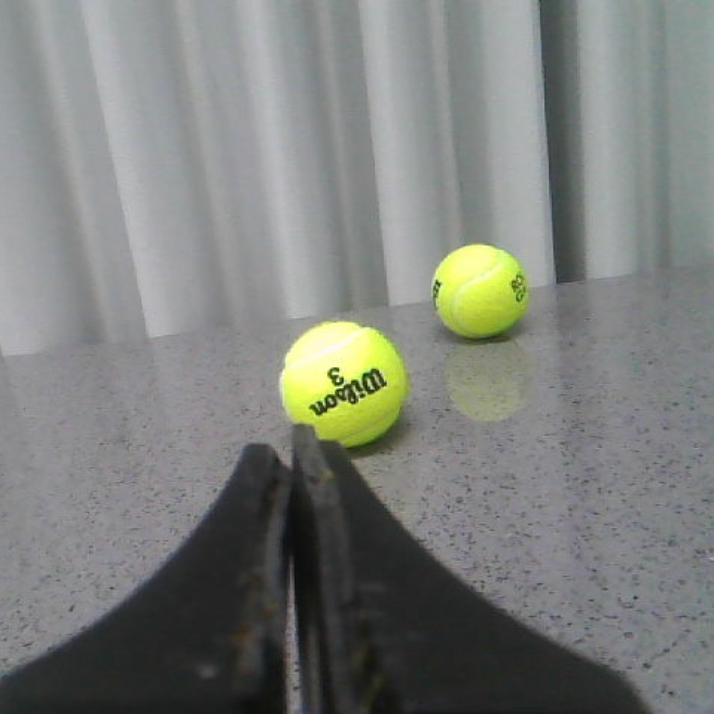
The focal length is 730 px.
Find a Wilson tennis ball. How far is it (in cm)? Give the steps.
Pixel: (344, 383)
Opposite edges: (284, 364), (403, 400)
Size in the image = √((403 − 284)² + (400 − 364)²) = 124 px
Real size ≈ 6.5 cm
Distance from the camera = focal length × real size / size in the image = 730 × 6.5 / 124 = 38.3 cm
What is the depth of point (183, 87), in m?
0.643
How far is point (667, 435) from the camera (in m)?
0.355
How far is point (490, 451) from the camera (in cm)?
36.7
